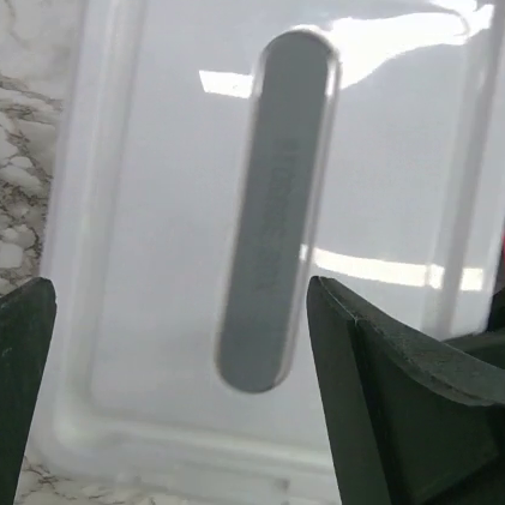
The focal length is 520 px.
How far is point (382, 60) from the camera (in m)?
0.237
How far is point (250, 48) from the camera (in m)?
0.240
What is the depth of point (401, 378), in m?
0.082
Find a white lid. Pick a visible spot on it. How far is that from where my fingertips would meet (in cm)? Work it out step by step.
Where the fingertips would meet: pixel (183, 289), depth ≈ 14.9 cm
White lid: pixel (382, 114), depth ≈ 23.8 cm
Forward = object depth − fingertip depth = 23.8 − 14.9 = 8.9 cm
Right of the fingertips ≈ 8.7 cm
Down from the fingertips ≈ -6.9 cm
Total distance = √(forward² + right² + down²) = √(8.9² + 8.7² + (-6.9)²) = 14.2 cm
